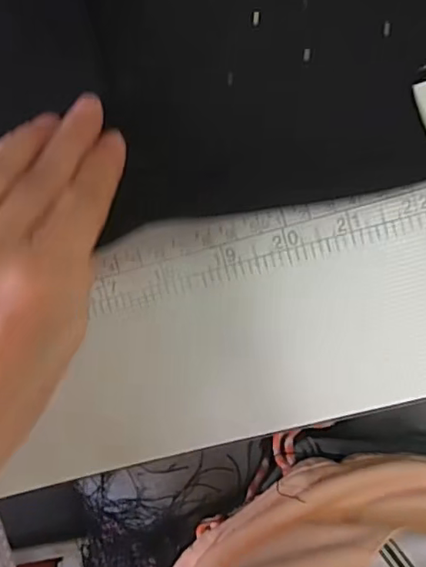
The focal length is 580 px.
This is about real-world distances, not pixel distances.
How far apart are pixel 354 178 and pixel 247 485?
0.814 ft

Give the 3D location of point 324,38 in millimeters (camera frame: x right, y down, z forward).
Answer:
(41, -94, 234)

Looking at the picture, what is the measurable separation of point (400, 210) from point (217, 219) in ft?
0.231

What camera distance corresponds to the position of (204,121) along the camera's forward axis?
0.774ft

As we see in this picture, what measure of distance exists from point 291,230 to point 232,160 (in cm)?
3.6

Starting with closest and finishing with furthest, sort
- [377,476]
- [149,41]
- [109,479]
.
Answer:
[149,41] < [377,476] < [109,479]

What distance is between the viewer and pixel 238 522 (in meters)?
0.359

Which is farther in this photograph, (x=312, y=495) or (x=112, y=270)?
(x=312, y=495)

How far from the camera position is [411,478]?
317 mm

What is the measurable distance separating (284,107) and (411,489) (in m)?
0.208

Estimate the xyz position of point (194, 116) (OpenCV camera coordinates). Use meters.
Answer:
(-0.008, -0.066, 0.235)

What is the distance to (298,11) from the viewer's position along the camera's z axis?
234 mm

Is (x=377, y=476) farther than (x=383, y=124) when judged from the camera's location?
Yes

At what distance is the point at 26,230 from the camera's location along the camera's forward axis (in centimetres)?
18.1

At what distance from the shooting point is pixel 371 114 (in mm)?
235

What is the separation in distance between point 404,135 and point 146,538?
297 mm

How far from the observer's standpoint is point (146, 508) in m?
0.379

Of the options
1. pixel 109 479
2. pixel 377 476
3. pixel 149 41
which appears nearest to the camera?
pixel 149 41

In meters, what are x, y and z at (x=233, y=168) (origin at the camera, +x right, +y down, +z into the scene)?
(0.007, -0.045, 0.237)

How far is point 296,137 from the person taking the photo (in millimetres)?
237

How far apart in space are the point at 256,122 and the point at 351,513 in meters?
0.216

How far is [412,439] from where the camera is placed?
0.453 meters
